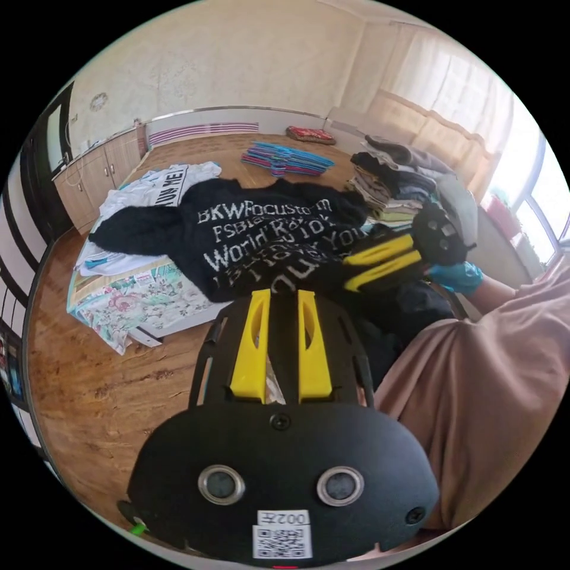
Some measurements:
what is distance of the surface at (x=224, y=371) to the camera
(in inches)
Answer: I'd say 2.6 inches.
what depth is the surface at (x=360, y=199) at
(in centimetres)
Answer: 57.4 centimetres.
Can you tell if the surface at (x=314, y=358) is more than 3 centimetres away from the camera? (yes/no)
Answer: yes
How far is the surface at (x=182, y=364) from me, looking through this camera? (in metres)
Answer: The camera is 0.675 metres from the surface at (x=182, y=364).
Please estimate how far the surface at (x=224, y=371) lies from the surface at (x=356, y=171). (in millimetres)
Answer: I get 936 millimetres.
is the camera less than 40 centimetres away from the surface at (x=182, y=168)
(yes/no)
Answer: no
